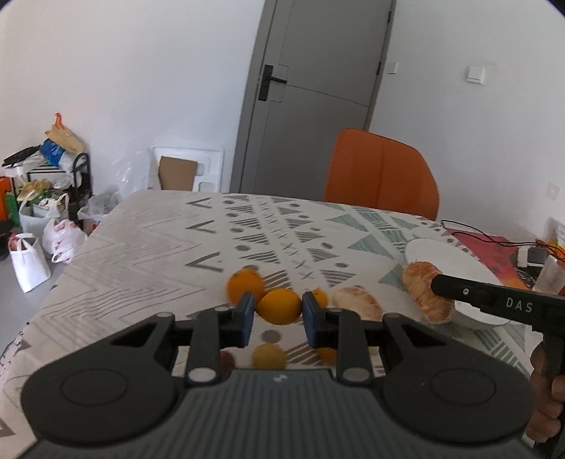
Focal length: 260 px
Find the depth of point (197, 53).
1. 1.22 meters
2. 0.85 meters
1
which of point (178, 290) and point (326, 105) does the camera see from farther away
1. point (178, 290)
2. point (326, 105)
2
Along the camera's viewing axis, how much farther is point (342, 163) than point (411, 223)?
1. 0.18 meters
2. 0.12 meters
1
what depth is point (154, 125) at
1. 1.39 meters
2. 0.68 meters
1
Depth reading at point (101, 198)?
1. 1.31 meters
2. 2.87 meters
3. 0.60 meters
1
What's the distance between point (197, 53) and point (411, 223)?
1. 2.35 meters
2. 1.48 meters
2
